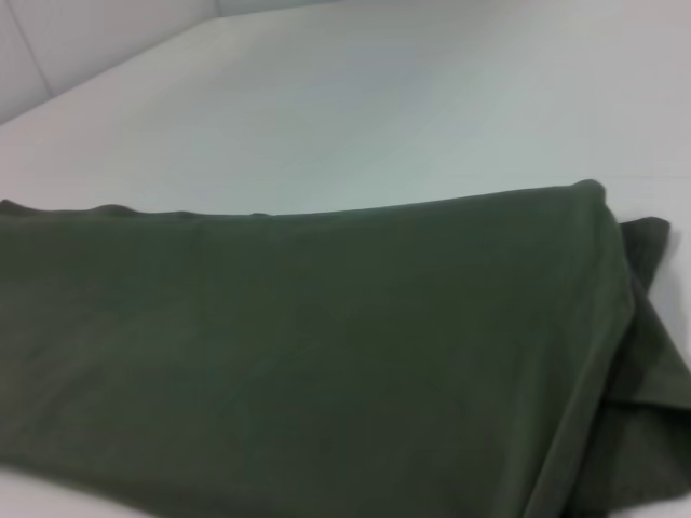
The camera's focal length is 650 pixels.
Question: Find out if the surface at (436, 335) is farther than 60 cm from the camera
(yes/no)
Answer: no

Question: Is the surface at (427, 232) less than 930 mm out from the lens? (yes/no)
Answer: yes

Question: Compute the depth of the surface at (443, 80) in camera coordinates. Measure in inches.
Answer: roughly 25.1 in

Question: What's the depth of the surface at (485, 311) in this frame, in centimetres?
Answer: roughly 30.9 cm

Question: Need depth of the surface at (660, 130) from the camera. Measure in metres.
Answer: roughly 0.442 m

